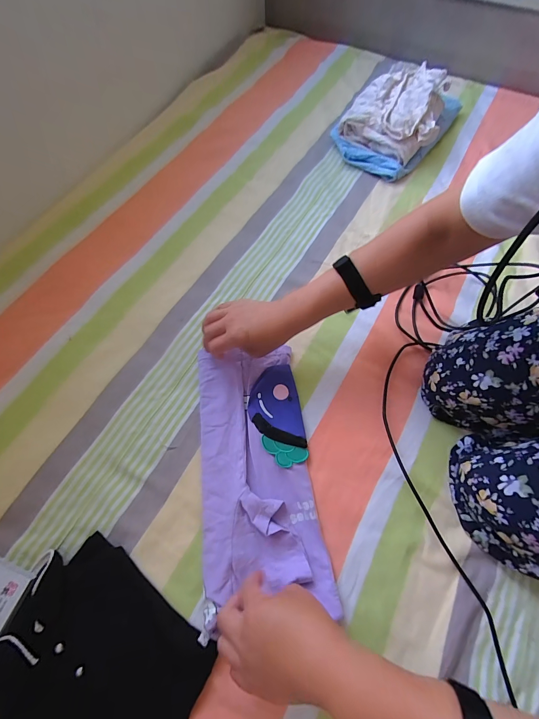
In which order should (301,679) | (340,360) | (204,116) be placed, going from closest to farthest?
(301,679) < (340,360) < (204,116)

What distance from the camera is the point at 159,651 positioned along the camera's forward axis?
357mm

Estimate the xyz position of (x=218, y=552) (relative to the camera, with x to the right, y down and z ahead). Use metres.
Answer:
(-0.065, 0.244, 0.387)

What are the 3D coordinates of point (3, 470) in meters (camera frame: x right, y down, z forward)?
(-0.381, 0.159, 0.439)

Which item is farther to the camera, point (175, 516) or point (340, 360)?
point (340, 360)

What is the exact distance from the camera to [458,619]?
38.3cm

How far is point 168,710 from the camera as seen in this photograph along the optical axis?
0.335 meters

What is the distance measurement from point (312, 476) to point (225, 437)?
14.0 centimetres

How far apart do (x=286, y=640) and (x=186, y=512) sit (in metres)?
0.213

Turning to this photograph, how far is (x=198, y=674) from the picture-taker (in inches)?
13.72

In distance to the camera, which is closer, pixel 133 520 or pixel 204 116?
pixel 133 520

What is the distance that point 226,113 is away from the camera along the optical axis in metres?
0.837

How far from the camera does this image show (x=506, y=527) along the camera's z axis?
360mm

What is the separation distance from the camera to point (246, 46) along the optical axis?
902 millimetres

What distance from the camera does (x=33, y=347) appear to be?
53.0cm

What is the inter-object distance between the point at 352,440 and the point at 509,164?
0.365m

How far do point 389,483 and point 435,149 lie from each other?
77.5 cm

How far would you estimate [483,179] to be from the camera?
0.277 metres

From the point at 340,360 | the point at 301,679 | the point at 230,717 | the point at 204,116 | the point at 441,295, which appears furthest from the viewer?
the point at 204,116

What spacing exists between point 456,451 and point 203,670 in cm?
42.8

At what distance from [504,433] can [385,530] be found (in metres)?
0.224

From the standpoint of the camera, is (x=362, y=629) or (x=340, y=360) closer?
(x=362, y=629)

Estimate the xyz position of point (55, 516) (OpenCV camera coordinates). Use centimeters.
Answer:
(-29.6, 21.8, 42.4)
